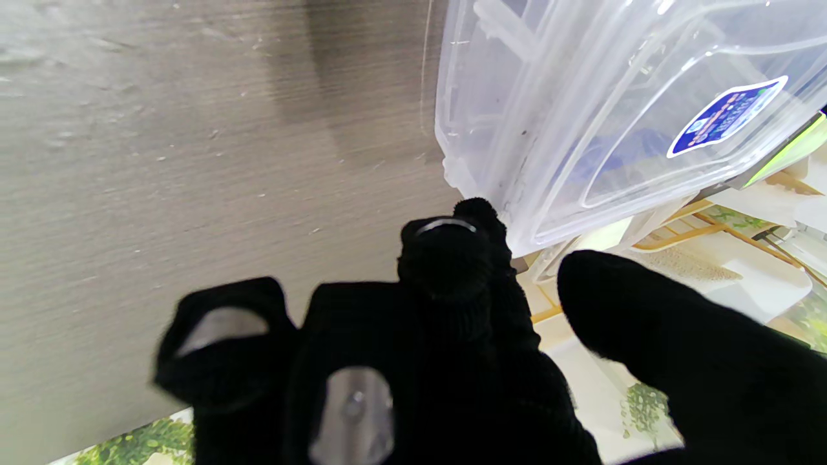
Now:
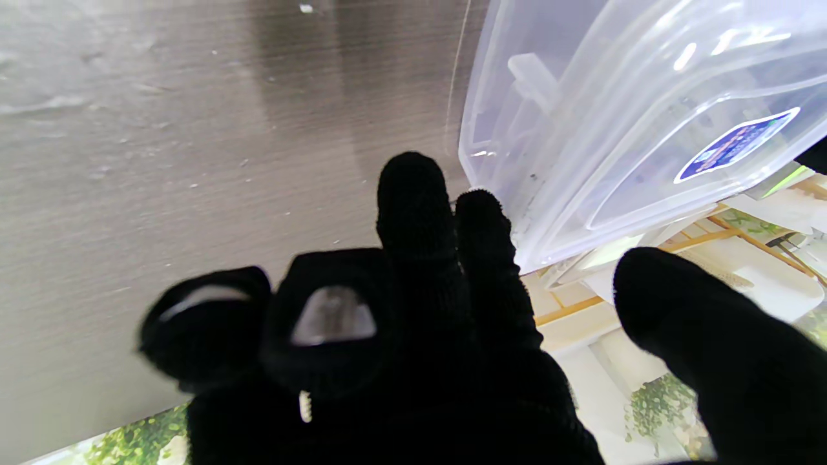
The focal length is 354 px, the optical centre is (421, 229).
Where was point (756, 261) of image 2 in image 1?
[743, 254]
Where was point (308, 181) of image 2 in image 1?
[282, 159]
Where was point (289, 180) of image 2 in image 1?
[262, 156]
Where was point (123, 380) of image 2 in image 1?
[96, 388]
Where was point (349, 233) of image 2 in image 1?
[328, 220]
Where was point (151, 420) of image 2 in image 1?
[128, 436]
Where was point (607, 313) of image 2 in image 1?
hidden
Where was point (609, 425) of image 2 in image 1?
[606, 422]
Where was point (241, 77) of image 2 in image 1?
[205, 35]
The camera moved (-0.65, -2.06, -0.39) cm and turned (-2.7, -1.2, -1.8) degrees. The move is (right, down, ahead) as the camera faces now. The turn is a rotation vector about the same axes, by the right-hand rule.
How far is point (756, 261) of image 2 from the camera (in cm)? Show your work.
Match in image 1: (743, 254)
Lens distortion: small
Corrected for the turn = (743, 254) rotated by (2.7, 1.2, 1.8) degrees = (755, 248)
Disparity in y = 248 - 261 = -13 px
Pixels from centre = 248 - 229 = 19 px
Depth = (focal length * move down - pixels from centre * move ahead) / disparity = (354 * (-2.06) - 19 * (-0.39)) / (-13) = (-729.24 - (-7.41)) / (-13) = -721.83 / (-13) = 55.5 cm
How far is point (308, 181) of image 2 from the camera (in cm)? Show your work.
Match in image 1: (282, 159)
Lens distortion: small
Corrected for the turn = (282, 159) rotated by (2.7, 1.2, 1.8) degrees = (292, 138)
Disparity in y = 138 - 181 = -43 px
Pixels from centre = 138 - 229 = -91 px
Depth = (focal length * move down - pixels from centre * move ahead) / disparity = (354 * (-2.06) - (-91) * (-0.39)) / (-43) = (-729.24 - 35.49) / (-43) = -764.73 / (-43) = 17.8 cm
